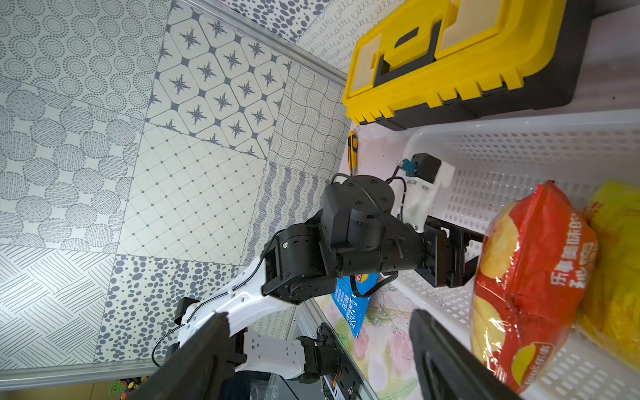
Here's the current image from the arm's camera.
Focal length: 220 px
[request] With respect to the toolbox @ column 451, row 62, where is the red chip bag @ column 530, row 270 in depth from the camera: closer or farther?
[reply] closer
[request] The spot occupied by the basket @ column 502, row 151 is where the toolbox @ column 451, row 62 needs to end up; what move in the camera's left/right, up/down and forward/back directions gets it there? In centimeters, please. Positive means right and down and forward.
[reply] (10.6, 9.8, 4.8)
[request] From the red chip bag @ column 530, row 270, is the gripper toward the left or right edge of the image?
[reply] left
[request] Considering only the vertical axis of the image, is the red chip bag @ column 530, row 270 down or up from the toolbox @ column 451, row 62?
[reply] down
